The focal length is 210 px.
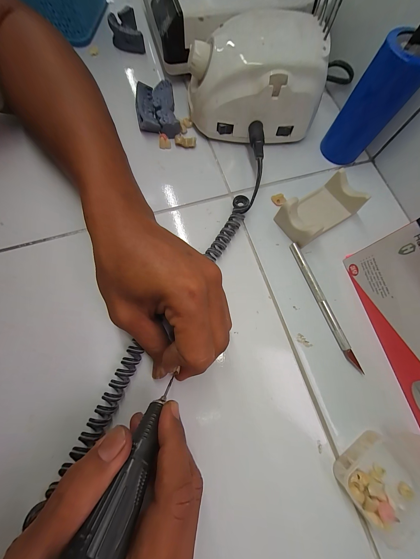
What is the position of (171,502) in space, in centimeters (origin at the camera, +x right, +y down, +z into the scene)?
(-2.0, 11.4, 10.5)

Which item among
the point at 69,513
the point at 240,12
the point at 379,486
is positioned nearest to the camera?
the point at 69,513

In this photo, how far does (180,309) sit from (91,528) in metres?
0.11

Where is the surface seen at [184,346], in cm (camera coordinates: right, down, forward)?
(-1.6, 4.3, 13.2)

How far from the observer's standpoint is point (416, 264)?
0.17 metres

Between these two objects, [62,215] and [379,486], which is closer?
[379,486]

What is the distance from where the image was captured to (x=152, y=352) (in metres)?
0.17

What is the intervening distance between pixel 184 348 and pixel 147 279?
5.0cm

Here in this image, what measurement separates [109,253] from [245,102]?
0.21m

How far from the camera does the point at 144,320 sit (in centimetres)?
15.4

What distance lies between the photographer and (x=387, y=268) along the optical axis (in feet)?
0.62

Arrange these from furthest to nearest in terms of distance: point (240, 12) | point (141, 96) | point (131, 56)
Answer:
point (131, 56) > point (141, 96) > point (240, 12)

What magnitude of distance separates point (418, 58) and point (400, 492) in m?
0.36

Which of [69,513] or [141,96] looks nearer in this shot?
[69,513]

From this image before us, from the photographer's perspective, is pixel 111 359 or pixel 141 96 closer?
pixel 111 359

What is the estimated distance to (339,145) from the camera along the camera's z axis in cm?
25.1

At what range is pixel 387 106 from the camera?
205mm

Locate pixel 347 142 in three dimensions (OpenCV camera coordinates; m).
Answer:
(0.163, -0.163, 0.245)

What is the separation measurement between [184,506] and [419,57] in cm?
36.3

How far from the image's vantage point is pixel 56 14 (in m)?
0.25

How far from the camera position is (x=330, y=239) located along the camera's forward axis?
0.775ft

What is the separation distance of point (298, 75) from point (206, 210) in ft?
0.51

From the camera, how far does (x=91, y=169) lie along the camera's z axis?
16.5 cm
